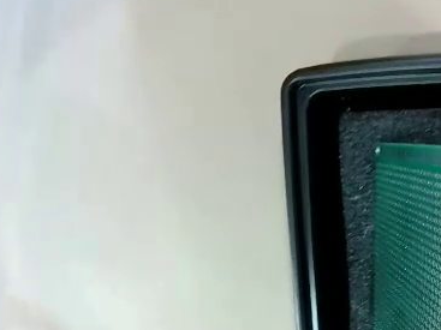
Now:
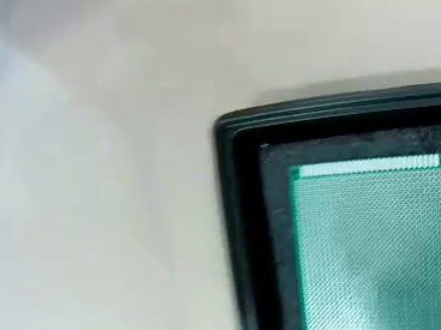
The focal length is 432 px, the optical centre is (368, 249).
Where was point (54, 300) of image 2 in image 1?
[98, 261]
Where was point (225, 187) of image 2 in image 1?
[291, 161]
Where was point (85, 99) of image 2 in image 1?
[140, 41]
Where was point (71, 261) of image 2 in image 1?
[117, 221]
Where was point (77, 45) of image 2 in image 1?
out of view
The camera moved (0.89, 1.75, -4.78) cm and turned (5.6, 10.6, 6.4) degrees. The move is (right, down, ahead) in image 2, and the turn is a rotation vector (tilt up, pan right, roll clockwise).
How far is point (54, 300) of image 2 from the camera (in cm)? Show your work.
Same point in image 1: (98, 261)
Lens distortion: too large to triangulate
Estimated depth ≈ 27.3 cm
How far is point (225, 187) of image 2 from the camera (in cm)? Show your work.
Same point in image 1: (291, 161)
Lens distortion: too large to triangulate
Estimated depth ≈ 20.3 cm
